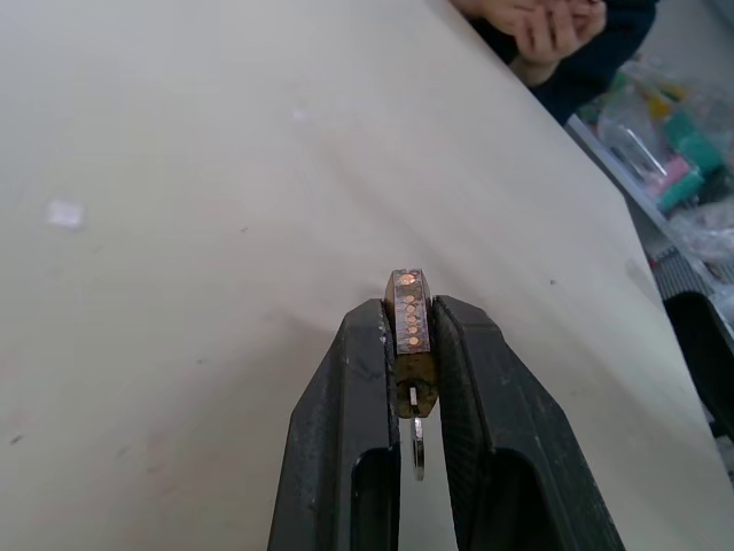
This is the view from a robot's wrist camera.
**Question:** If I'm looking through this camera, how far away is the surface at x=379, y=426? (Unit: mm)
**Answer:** Its depth is about 62 mm.

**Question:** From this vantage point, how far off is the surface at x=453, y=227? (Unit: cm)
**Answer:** Roughly 18.7 cm.

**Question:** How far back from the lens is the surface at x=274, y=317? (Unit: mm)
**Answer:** Depth: 101 mm.

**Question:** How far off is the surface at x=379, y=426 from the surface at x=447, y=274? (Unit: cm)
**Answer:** About 10.6 cm apart.

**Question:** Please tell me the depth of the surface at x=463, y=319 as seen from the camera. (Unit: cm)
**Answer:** About 8.4 cm.

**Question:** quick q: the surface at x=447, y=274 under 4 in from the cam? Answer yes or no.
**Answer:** no

